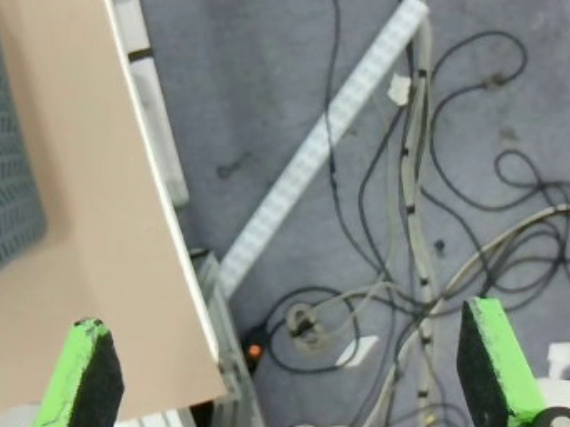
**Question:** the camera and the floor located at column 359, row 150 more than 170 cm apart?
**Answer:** no

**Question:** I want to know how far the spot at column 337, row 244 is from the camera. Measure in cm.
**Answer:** 138.4 cm

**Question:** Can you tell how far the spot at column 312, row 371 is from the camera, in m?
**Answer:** 1.422 m

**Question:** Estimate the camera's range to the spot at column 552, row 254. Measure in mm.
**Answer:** 1404 mm

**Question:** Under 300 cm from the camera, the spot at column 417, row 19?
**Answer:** yes

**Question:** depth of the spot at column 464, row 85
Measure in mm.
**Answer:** 1349 mm

